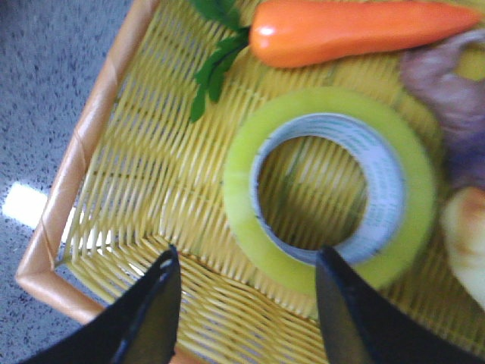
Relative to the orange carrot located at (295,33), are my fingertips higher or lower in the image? The fingertips are lower in the image.
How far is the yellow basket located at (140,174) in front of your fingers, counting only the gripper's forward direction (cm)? Roughly 11.8cm ahead of the tips.
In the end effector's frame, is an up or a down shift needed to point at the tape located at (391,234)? It's down.
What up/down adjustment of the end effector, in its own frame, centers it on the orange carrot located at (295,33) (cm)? You'd move 7.1cm up.
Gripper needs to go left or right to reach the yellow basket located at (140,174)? Left, no doubt.
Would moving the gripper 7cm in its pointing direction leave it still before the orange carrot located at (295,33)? Yes.
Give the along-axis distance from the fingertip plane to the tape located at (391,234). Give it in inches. The tape located at (391,234): 2.8in.
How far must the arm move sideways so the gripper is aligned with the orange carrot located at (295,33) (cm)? 3.1cm to the right, roughly.
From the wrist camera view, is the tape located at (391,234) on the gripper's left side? No.
